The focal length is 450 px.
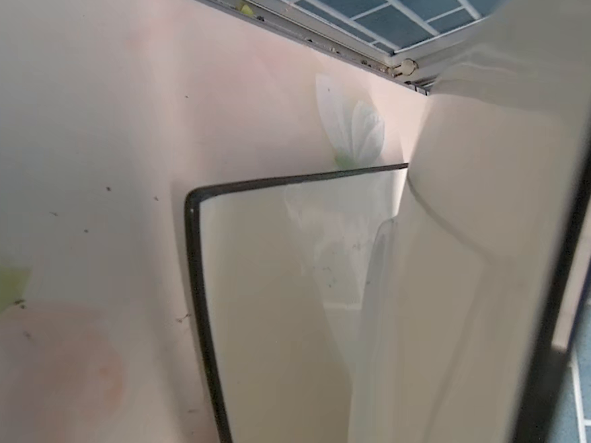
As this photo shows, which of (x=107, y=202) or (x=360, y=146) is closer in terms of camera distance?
(x=107, y=202)

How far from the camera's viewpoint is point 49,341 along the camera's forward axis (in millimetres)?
129

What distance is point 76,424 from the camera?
130 millimetres

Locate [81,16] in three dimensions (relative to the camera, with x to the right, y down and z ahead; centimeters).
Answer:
(-6.1, -5.5, 15.6)

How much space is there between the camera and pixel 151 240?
158 millimetres

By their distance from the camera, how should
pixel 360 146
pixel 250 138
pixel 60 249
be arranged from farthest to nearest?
pixel 360 146, pixel 250 138, pixel 60 249

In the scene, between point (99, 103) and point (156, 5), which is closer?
point (99, 103)

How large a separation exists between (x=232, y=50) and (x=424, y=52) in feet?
0.912

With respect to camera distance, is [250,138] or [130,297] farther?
[250,138]

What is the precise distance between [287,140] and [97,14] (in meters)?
0.093

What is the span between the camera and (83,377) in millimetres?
134

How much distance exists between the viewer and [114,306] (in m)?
0.145

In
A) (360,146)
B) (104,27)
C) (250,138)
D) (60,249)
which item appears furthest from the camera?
(360,146)

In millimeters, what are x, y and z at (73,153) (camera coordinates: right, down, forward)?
(-61, -17, 145)

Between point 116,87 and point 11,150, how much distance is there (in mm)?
39

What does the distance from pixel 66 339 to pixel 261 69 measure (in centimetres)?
13.9

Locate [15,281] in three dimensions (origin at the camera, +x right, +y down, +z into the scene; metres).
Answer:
(-0.068, 0.015, 0.127)

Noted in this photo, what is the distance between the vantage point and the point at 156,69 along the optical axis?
174 millimetres

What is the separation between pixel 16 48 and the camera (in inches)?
5.48

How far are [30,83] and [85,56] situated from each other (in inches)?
0.78

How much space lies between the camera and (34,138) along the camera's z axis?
137 millimetres

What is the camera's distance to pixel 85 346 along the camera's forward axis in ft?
0.446

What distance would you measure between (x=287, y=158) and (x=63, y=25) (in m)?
0.101
